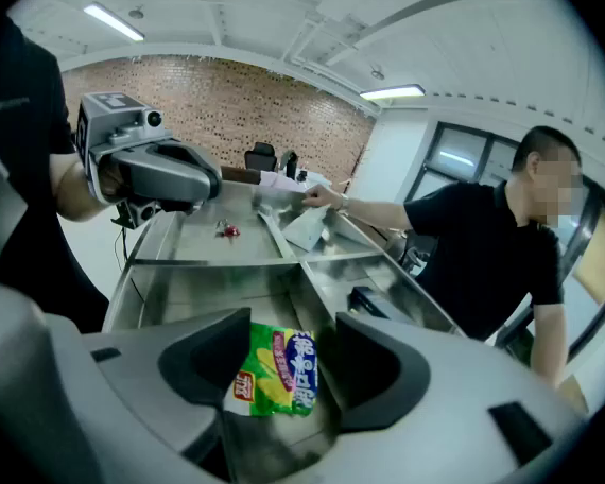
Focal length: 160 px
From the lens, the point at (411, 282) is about 1.0 ft away.
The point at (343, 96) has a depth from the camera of 7.9 ft.
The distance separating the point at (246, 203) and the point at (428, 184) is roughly 9.9 ft.
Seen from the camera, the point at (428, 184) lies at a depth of 7.4 ft.
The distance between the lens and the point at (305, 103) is 8.4 ft.
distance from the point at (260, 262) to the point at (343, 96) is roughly 12.1 ft
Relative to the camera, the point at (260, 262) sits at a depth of 0.7 ft.
